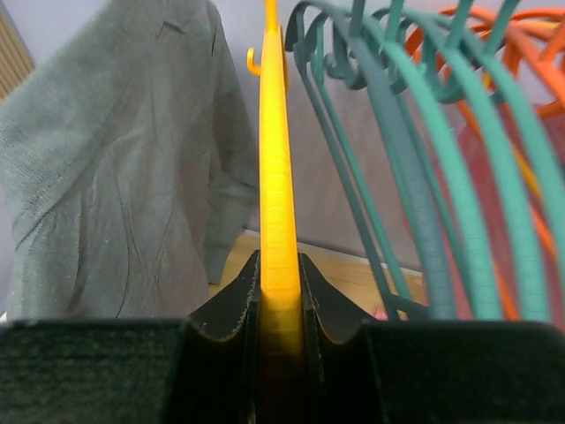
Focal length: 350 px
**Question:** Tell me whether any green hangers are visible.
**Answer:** Yes, there are several.

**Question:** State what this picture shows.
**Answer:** A gripper's dark fingers are around a yellow-orange plastic hanger, with green and orange hangers to the right and a grey garment hanging on the left.

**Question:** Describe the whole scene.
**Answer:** A yellow-orange plastic hanger runs down the middle of the view, between the dark fingers of a gripper at the bottom. Grey-green, green and orange hangers hang in a row on the right, and a grey piece of clothing hangs on the left. Behind them are a plain pale wall and a light wood-coloured surface.

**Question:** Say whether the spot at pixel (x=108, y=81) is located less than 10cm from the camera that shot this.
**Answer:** No.

